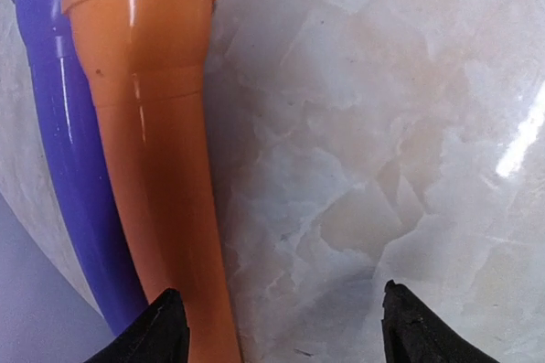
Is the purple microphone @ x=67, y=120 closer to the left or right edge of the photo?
left

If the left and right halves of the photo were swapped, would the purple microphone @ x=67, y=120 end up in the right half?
yes

